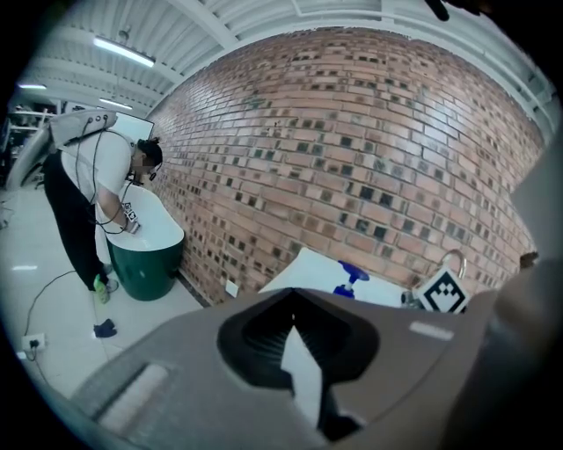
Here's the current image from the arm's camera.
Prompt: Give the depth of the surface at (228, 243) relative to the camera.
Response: 27.8 in

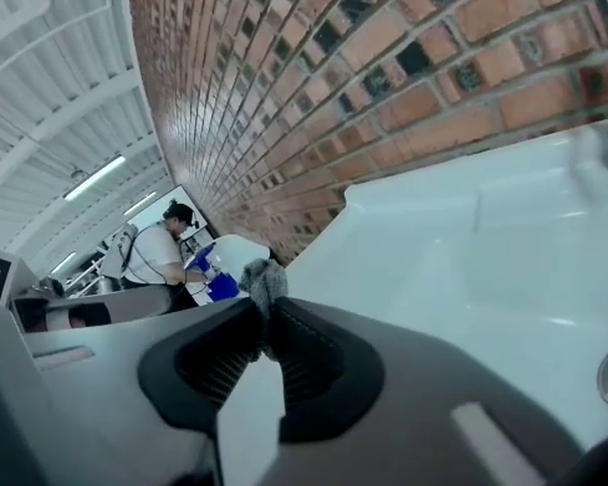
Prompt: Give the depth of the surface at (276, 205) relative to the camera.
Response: 31.7 in

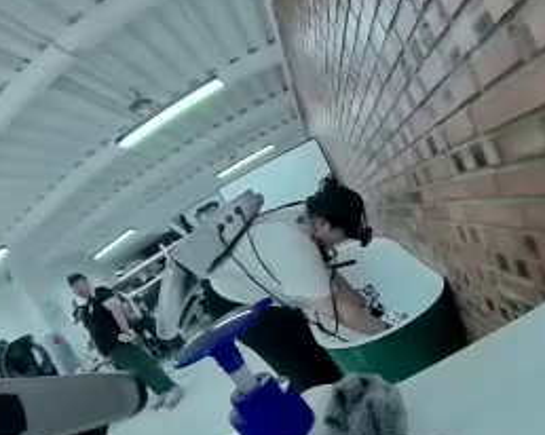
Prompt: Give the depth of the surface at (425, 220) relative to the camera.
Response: 39.7 in

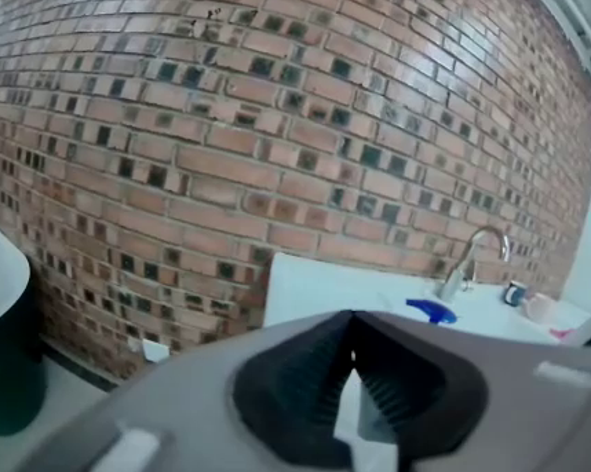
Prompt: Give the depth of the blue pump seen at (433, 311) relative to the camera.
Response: 5.9 in

